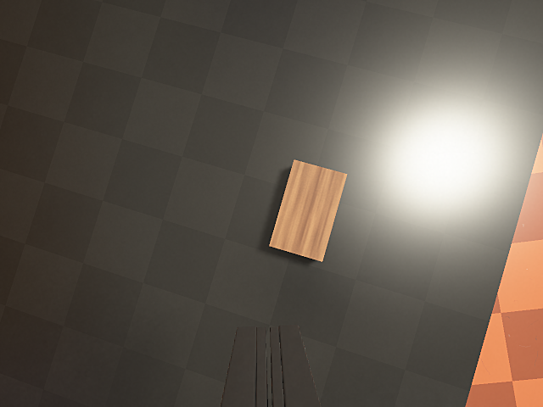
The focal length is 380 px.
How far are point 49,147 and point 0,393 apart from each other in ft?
0.59

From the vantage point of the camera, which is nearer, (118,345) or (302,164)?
(302,164)

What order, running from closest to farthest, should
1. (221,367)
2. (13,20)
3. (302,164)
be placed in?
(302,164) < (221,367) < (13,20)

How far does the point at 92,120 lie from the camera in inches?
11.03

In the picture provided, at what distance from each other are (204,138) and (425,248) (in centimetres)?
16.9

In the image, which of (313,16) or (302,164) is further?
(313,16)

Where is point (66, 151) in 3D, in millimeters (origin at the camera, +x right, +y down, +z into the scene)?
(-151, -38, 281)

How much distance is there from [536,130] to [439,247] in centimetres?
10.1

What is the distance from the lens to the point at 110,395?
0.27 m

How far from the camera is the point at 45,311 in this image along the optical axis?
0.28 meters

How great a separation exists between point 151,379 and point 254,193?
0.486ft

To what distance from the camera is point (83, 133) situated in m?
0.28

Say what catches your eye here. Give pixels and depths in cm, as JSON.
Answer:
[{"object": "block", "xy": [308, 210], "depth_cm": 24.1}]

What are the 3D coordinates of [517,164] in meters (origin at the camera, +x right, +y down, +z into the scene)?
(0.163, -0.026, 0.253)

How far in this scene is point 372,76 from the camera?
0.26m

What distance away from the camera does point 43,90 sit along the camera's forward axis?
0.28 meters

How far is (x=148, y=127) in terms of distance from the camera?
276 mm

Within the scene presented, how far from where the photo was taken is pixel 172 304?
0.27 metres
